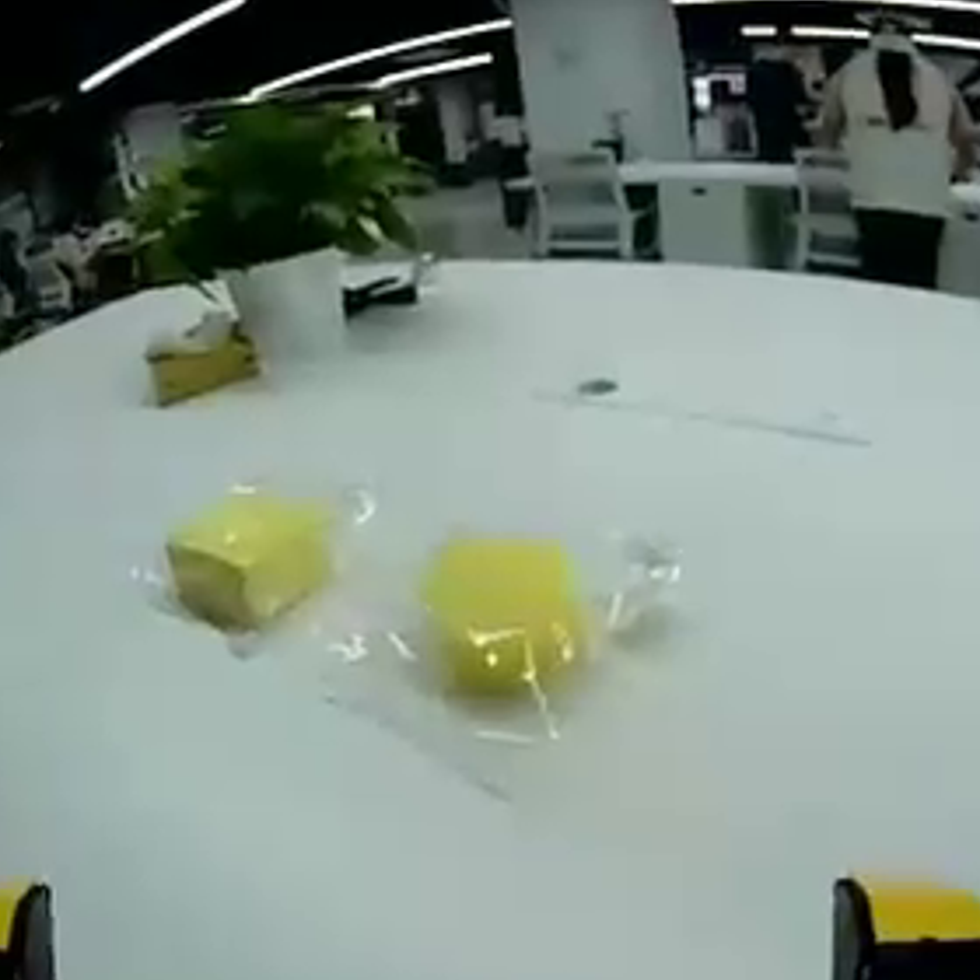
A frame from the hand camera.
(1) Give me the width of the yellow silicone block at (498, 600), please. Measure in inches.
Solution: About 2.6 inches
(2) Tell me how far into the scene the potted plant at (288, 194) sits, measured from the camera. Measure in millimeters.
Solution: About 768 millimeters
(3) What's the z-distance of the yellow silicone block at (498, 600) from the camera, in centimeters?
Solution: About 33.0 centimeters
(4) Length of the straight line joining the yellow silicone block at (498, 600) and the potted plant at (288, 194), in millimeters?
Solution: About 657 millimeters
